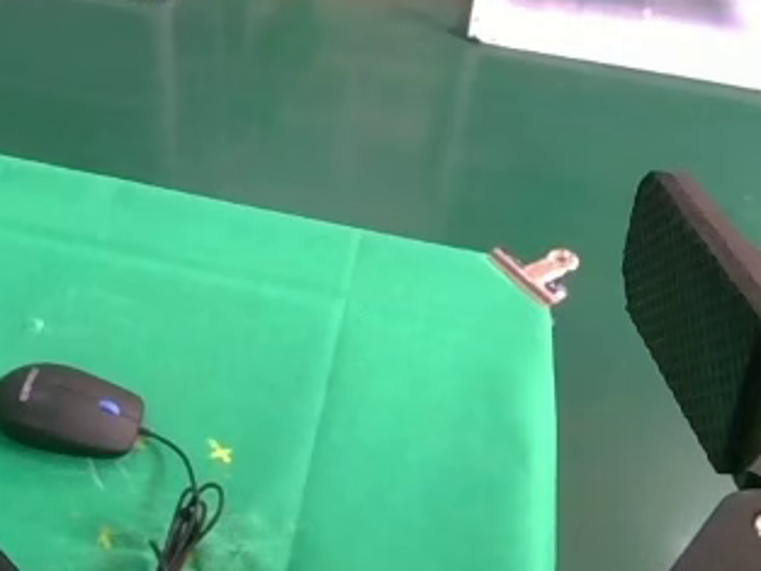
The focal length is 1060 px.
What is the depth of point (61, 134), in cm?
217.2
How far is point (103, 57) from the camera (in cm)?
244.3
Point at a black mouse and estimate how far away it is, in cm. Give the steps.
Pixel: (71, 414)
Endpoints: (56, 451), (73, 370)
Size in pixels = √((73 - 56)² + (451 - 370)²) = 83 px
Physical size ≈ 5.1 cm
Depth = focal length · physical size / size in pixels = 1060 · 5.1 / 83 = 65.1 cm
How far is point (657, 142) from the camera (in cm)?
223.0
